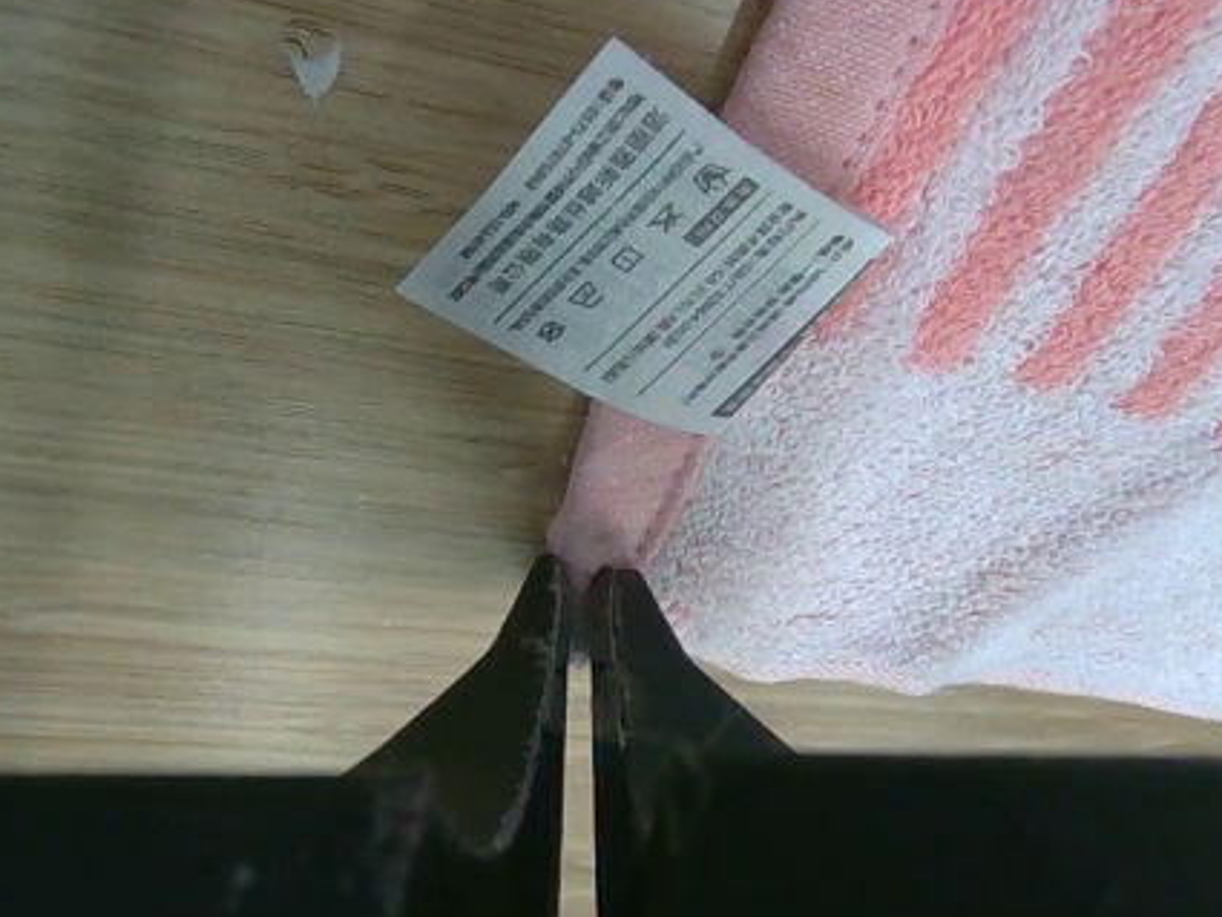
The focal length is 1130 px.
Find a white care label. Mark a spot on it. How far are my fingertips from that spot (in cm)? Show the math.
Where the fingertips would meet: at (589, 587), depth: about 14.9 cm
White care label: at (642, 257), depth: about 12.1 cm
Ahead = object depth - fingertip depth = 12.1 - 14.9 = -2.8 cm
Right of the fingertips: about 0.6 cm
Down from the fingertips: about -3.9 cm
Straight-line distance = sqrt(ahead^2 + right^2 + down^2) = sqrt((-2.8)^2 + 0.6^2 + (-3.9)^2) = 4.8 cm
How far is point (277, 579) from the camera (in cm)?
14.5
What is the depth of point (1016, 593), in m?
0.169
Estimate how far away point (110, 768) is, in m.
0.164
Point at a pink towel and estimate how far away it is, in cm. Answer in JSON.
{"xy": [1151, 33], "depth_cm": 11.4}
